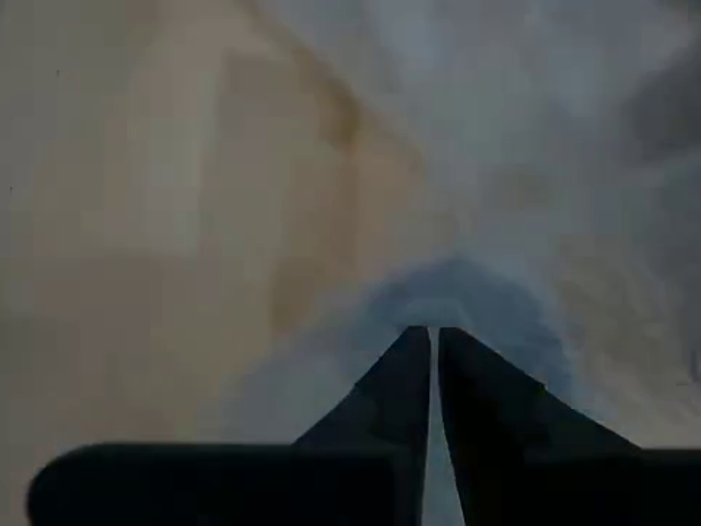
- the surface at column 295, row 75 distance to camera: 30.4 cm
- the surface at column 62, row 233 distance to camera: 23.1 cm
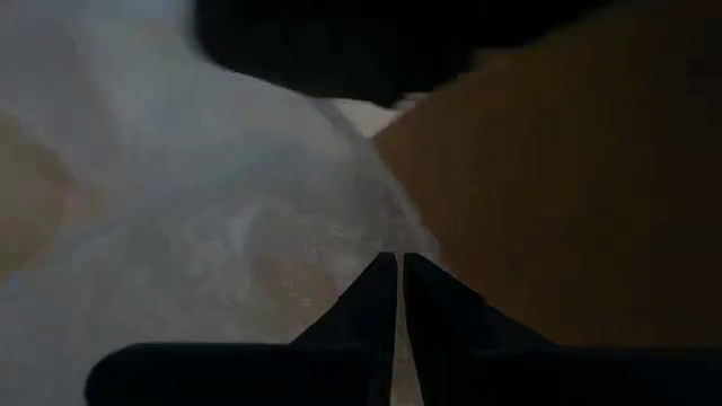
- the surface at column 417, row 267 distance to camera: 9.1 cm
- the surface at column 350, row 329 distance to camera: 6.1 cm
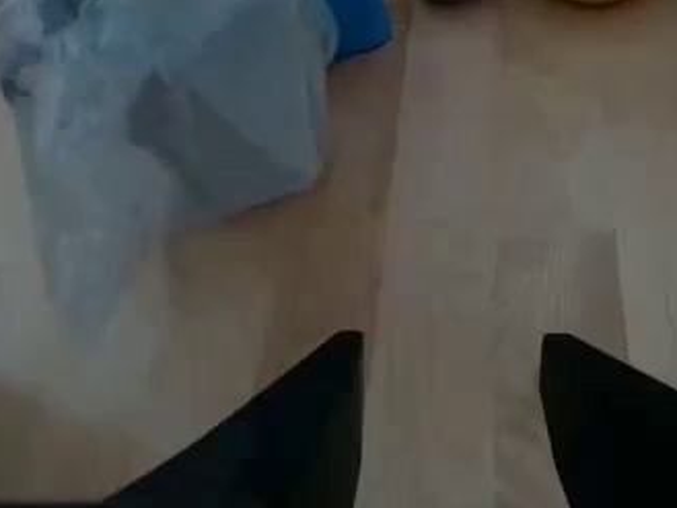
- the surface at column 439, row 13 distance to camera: 32.6 cm
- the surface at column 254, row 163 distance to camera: 26.5 cm
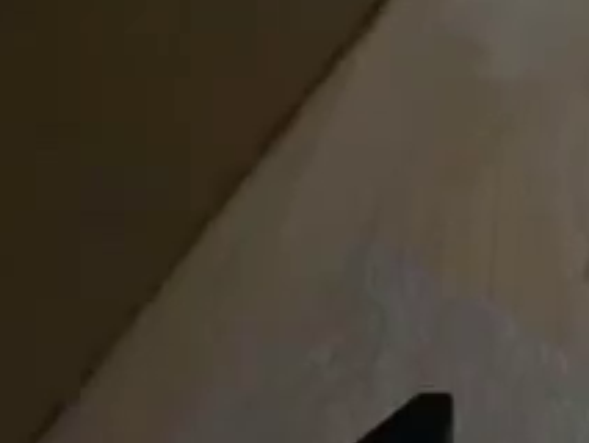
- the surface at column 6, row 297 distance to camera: 21.6 cm
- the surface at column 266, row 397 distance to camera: 21.4 cm
